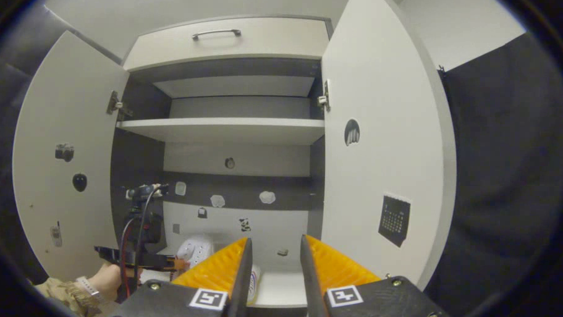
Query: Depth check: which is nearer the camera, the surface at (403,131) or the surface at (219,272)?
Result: surface at (219,272)
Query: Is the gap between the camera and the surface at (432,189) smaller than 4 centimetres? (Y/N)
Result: N
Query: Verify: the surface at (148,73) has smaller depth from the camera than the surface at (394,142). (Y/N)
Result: N
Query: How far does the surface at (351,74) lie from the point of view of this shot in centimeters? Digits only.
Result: 23
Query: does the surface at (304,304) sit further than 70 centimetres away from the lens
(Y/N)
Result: N
